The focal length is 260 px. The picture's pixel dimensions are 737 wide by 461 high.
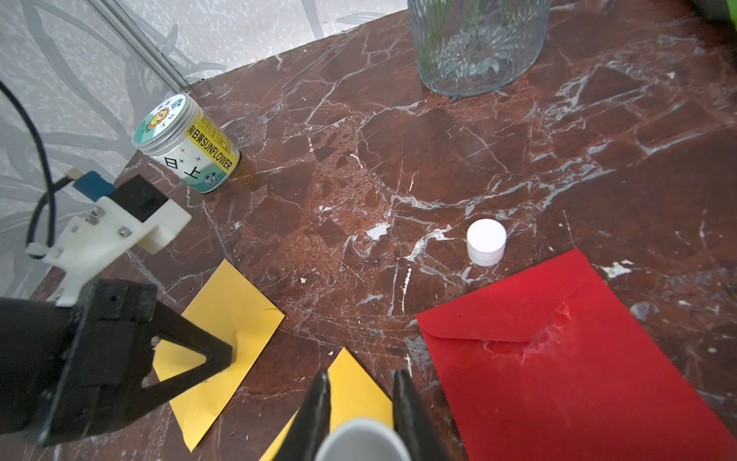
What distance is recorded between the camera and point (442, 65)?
0.254 metres

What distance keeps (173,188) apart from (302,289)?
0.307 meters

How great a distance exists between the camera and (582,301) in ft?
0.494

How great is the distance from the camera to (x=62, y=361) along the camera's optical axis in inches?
4.93

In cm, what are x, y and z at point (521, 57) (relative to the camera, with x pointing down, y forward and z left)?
(-15.3, 24.2, -15.2)

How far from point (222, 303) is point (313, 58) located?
382 mm

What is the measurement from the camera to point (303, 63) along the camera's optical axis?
43.7 centimetres

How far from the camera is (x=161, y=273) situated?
0.308 m

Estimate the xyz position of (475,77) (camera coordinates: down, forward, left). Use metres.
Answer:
(-0.140, 0.251, -0.112)

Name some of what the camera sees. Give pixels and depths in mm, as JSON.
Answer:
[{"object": "red envelope", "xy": [559, 360], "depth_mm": 142}]

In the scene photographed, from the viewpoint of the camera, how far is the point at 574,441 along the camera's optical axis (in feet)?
0.416

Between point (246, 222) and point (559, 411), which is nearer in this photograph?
point (559, 411)

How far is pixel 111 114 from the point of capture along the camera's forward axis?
1.733 ft

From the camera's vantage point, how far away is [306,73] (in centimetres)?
41.5

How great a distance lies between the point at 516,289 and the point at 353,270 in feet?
0.387

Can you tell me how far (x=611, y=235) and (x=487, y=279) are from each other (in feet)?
0.259

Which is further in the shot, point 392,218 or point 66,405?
point 392,218

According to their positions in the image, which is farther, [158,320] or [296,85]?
[296,85]
